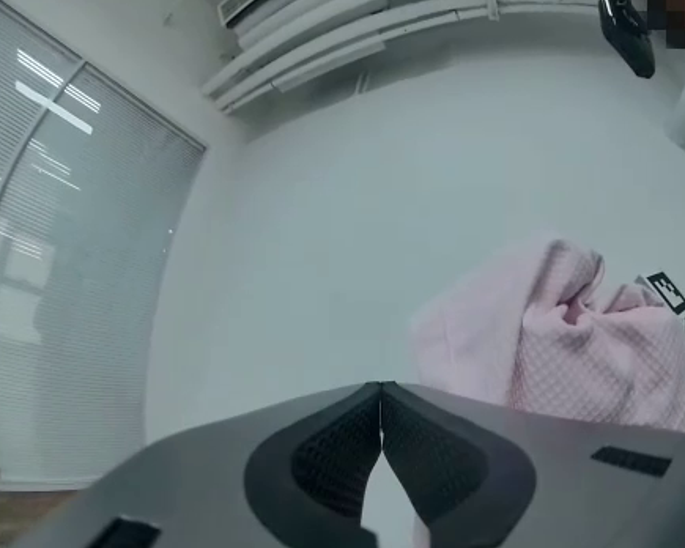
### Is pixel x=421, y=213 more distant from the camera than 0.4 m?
yes

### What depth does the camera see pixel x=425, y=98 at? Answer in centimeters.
102.8

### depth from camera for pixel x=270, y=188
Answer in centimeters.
145.7

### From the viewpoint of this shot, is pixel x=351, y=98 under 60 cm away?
no

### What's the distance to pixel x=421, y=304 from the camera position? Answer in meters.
0.778

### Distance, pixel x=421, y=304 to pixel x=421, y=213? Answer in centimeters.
35.9

